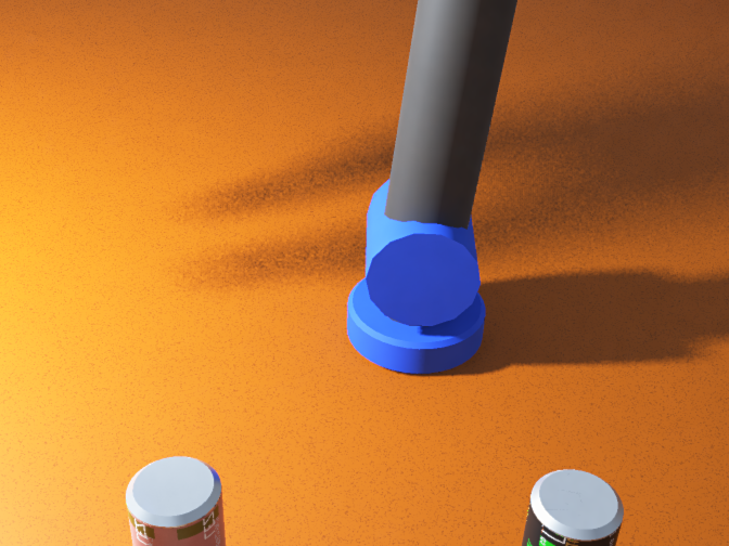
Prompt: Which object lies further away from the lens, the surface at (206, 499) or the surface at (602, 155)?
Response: the surface at (602, 155)

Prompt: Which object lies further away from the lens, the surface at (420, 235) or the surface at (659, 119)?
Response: the surface at (659, 119)

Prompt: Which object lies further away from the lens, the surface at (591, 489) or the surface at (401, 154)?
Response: the surface at (401, 154)

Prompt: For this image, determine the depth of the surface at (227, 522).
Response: 70.9 centimetres

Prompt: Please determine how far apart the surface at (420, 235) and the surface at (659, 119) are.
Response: 63.8 centimetres

